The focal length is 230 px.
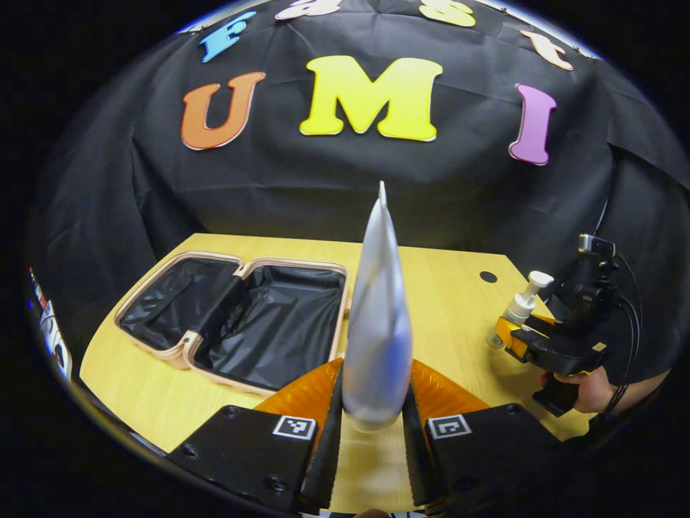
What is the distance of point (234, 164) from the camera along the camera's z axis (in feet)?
1.893

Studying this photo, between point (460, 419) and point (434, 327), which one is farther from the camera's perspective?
point (434, 327)

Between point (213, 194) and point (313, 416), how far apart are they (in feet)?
2.511

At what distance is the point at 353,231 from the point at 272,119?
0.444 meters

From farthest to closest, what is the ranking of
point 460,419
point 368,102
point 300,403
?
point 368,102
point 300,403
point 460,419

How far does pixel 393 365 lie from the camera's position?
7.5 centimetres

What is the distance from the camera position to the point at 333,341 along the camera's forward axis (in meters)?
0.339

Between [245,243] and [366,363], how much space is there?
68.3 cm

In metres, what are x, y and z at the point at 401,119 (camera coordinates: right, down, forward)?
(0.125, -0.394, 0.462)

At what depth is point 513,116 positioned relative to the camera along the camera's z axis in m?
0.375

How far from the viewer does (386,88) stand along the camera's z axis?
1.367 ft

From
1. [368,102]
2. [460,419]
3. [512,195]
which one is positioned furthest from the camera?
[512,195]

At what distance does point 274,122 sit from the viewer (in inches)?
19.78

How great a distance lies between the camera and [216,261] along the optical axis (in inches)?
19.28

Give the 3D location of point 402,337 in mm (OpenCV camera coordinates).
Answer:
(19, 31, 73)

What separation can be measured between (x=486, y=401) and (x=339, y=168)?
2.141 feet

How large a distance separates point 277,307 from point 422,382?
37.3cm

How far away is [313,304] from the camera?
1.437 ft

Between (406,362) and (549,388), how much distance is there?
290 millimetres

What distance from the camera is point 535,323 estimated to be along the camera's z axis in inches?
10.87

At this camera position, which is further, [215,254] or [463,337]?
[215,254]

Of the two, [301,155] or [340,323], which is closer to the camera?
[340,323]

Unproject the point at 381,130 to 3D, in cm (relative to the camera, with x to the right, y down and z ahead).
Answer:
(7.8, -36.4, 48.7)
